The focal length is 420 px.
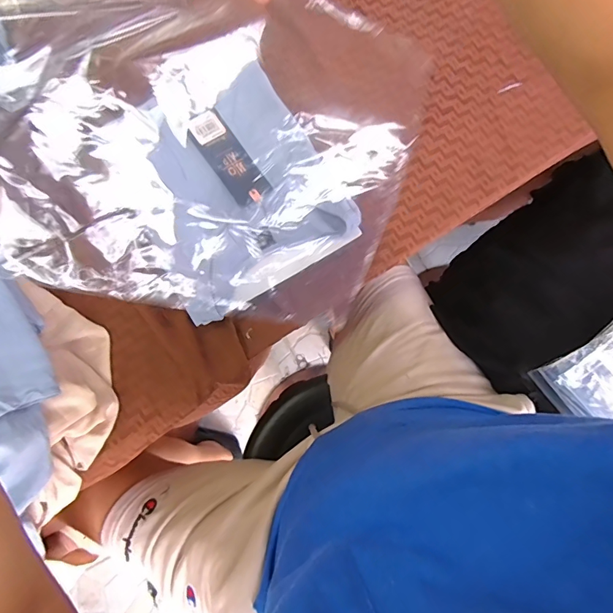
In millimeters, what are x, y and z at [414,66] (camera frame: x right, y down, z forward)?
(140, -310, 548)

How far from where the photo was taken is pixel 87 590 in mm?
979

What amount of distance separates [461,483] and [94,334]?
0.40 m

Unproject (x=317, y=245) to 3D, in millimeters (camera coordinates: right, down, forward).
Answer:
(13, -68, 476)

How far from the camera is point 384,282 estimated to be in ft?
1.96

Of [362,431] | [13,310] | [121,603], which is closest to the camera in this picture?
[13,310]

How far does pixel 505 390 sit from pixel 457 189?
25.8 centimetres

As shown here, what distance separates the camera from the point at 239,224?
47.0cm

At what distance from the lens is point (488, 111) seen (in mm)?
538

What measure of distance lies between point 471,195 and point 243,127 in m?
0.28

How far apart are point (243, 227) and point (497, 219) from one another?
90.6 centimetres

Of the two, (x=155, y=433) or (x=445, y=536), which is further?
(x=155, y=433)

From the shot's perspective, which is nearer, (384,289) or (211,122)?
(211,122)

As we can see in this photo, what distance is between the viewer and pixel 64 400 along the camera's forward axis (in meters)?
0.41

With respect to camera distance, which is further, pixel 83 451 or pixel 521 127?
pixel 521 127

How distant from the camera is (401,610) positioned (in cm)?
25.2

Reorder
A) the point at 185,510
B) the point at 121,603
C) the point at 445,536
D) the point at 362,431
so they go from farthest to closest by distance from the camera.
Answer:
the point at 121,603 > the point at 185,510 > the point at 362,431 > the point at 445,536

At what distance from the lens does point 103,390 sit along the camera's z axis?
44.9 cm

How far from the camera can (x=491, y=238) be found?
0.58 metres

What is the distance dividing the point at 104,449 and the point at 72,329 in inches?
5.26

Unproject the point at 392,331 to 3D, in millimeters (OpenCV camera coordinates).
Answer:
(115, 34, 567)

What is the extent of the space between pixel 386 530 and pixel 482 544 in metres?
0.07

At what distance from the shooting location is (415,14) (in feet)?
1.85
